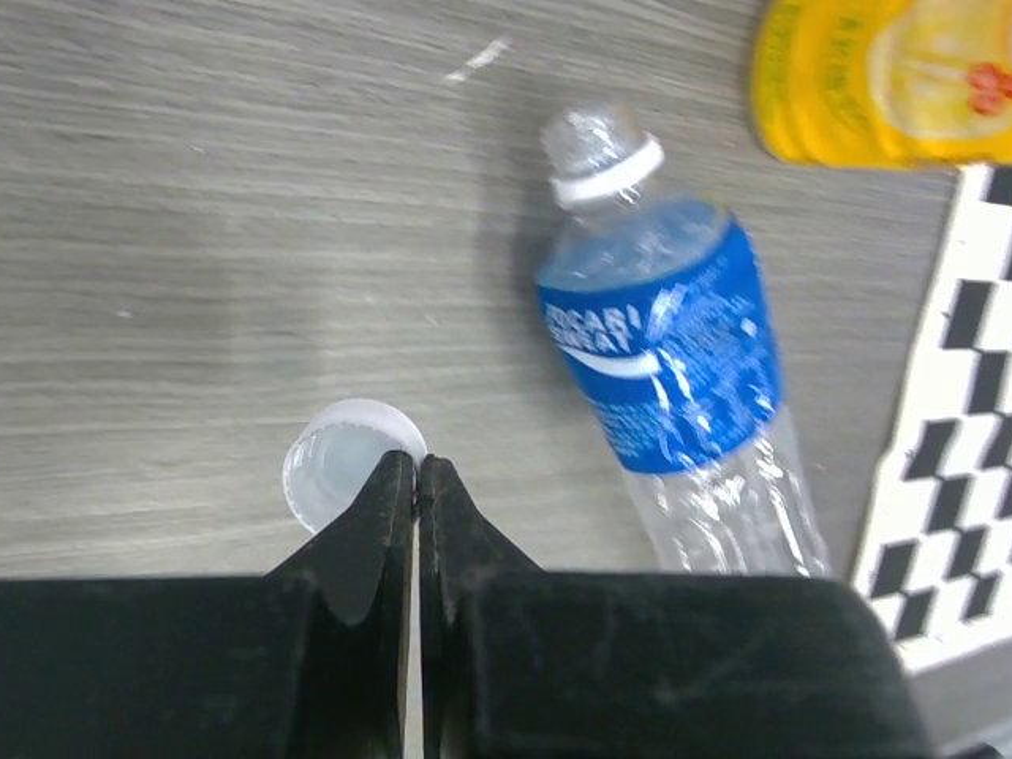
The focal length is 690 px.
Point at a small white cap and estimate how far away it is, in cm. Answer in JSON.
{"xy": [361, 427], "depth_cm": 14.3}
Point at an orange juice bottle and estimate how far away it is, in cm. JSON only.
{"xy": [900, 83], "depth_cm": 20.4}
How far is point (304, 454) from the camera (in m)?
0.148
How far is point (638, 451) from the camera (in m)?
0.220
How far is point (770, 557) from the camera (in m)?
0.246
